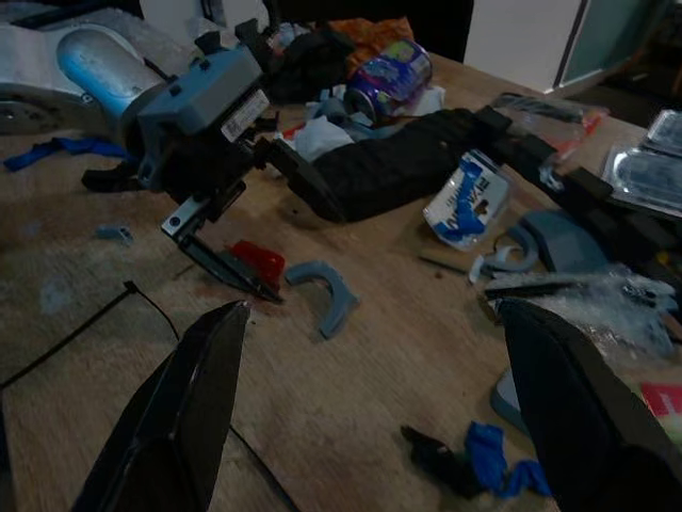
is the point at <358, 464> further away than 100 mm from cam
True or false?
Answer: True.
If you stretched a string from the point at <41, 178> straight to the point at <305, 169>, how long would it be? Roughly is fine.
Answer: 303 mm.
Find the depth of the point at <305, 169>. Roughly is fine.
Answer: 311 mm.
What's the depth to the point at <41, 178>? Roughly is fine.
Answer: 436 mm.
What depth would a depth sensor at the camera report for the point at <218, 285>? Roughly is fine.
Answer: 315 mm.
